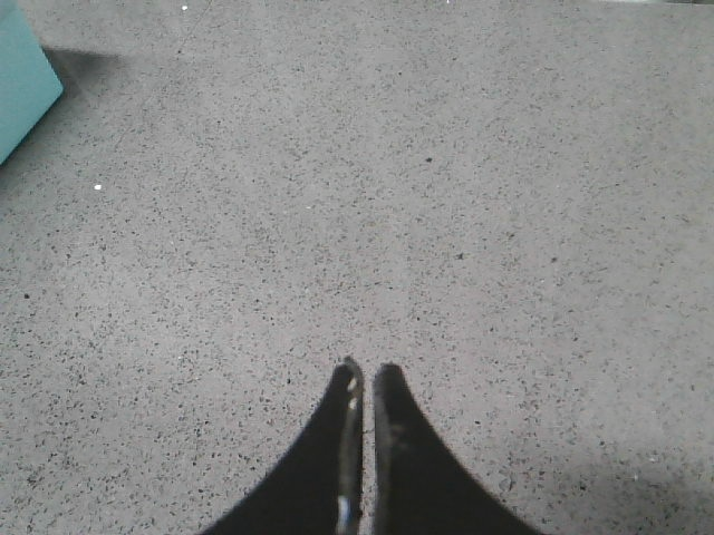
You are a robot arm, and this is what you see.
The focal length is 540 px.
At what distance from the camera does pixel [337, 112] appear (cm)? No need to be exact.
47 cm

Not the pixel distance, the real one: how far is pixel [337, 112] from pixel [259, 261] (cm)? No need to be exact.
16 cm

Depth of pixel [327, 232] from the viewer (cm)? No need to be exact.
39 cm

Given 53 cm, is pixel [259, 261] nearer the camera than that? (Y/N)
Y

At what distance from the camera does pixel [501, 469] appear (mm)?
291 mm

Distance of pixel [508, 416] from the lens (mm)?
306 mm

